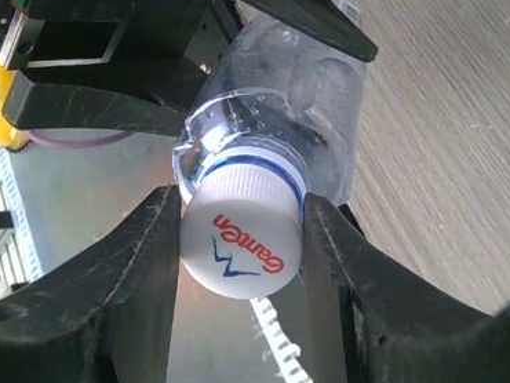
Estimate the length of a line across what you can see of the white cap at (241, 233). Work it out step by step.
Real size ≈ 3.6 cm
Edges: (238, 298), (245, 149)
Size in pixels = √((245 − 238)² + (298 − 149)²) = 149 px
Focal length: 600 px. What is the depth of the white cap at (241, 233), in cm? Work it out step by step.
Depth = focal length × real size ÷ size in pixels = 600 × 3.6 ÷ 149 = 14.5 cm
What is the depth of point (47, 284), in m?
0.085
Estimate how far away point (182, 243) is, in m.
0.139
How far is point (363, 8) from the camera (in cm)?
46.0
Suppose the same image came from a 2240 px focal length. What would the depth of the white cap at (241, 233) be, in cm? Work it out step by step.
Depth = focal length × real size ÷ size in pixels = 2240 × 3.6 ÷ 149 = 54.1 cm
